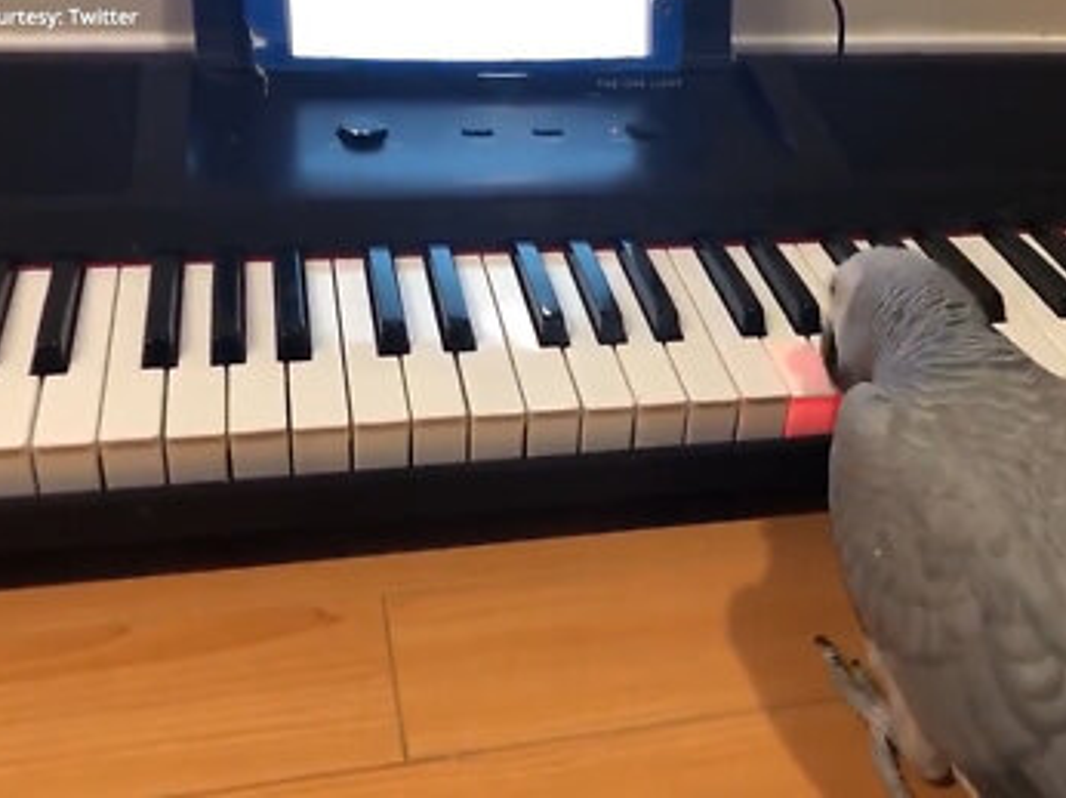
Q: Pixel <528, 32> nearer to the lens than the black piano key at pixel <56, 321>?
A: No
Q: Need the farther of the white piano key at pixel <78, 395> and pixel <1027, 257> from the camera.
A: I think pixel <1027, 257>.
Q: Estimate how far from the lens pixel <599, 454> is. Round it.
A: That's 1.2 m.
